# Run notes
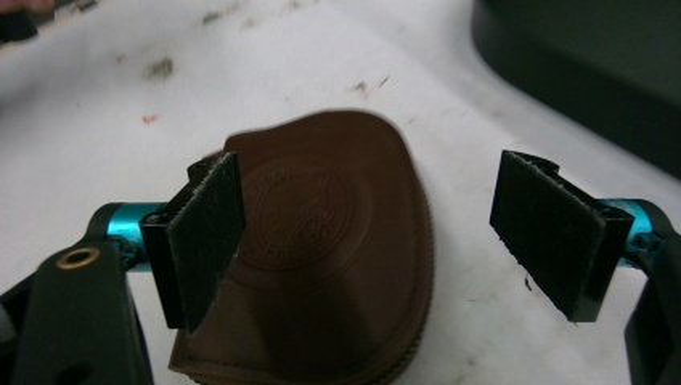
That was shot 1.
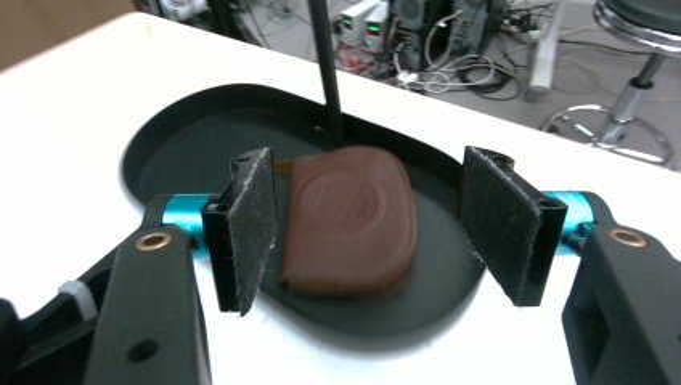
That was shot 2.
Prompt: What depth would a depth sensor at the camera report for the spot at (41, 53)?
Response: 0.522 m

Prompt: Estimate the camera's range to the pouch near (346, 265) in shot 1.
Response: 0.108 m

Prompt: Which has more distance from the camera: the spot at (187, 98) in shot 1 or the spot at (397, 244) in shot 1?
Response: the spot at (187, 98) in shot 1

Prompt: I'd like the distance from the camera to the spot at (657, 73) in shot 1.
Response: 0.155 m

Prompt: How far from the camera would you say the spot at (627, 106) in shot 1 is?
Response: 0.130 m

